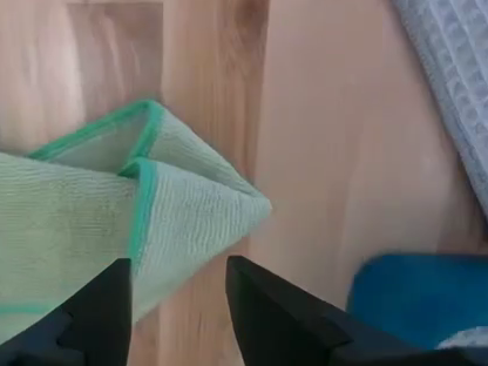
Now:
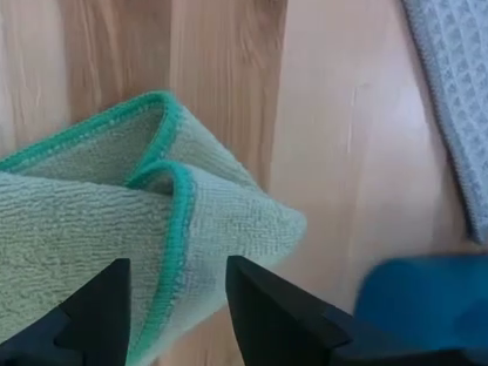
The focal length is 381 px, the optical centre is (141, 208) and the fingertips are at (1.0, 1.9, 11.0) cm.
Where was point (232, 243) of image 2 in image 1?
[190, 224]
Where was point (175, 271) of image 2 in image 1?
[140, 243]
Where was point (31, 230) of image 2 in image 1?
[47, 202]
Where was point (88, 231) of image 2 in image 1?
[86, 206]
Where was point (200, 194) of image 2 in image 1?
[160, 185]
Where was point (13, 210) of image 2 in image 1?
[36, 187]
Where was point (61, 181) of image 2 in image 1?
[70, 167]
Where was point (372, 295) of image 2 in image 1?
[363, 285]
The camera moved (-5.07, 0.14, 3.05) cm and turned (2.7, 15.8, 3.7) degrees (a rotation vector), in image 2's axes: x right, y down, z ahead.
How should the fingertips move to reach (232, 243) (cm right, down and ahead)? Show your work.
Same point in image 1: (190, 224)
Lens distortion: small
Corrected for the turn = (190, 224) rotated by (-2.7, -15.8, -3.7) degrees = (86, 242)
Disparity in x = 86 - 232 = -146 px
Pixels from centre = 86 - 141 = -55 px
Depth = (focal length · move right - pixels from centre · move ahead) / disparity = (381 · (-5.07) - (-55) · 3.05) / (-146) = (-1931.67 - (-167.75)) / (-146) = -1763.92 / (-146) = 12.1 cm
Right of the camera = (x - centre x) · depth / focal length = (232 - 141) · 12.1 / 381 = 2.9 cm
Down from the camera = (y - centre y) · depth / focal length = (243 - 208) · 12.1 / 381 = 1.1 cm
From the fingertips = (right, down, depth) - fingertips = (2.9, 1.1, 12.1) - (1.0, 1.9, 11.0) = (1.9, -0.8, 1.1) cm
Would the fingertips close on that exact spot? maybe
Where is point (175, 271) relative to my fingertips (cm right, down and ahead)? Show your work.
Same point in image 1: (140, 243)
Lens distortion: small
Corrected for the turn = (140, 243) rotated by (-2.7, -15.8, -3.7) degrees = (35, 267)
Disparity in x = 35 - 175 = -140 px
Pixels from centre = 35 - 141 = -106 px
Depth = (focal length · move right - pixels from centre · move ahead) / disparity = (381 · (-5.07) - (-106) · 3.05) / (-140) = (-1931.67 - (-323.3)) / (-140) = -1608.37 / (-140) = 11.5 cm
Right of the camera = (x - centre x) · depth / focal length = (175 - 141) · 11.5 / 381 = 1.0 cm
Down from the camera = (y - centre y) · depth / focal length = (271 - 208) · 11.5 / 381 = 1.9 cm
From the fingertips = (right, down, depth) - fingertips = (1.0, 1.9, 11.5) - (1.0, 1.9, 11.0) = (0.0, 0.0, 0.5) cm
Would the fingertips close on that exact spot? maybe
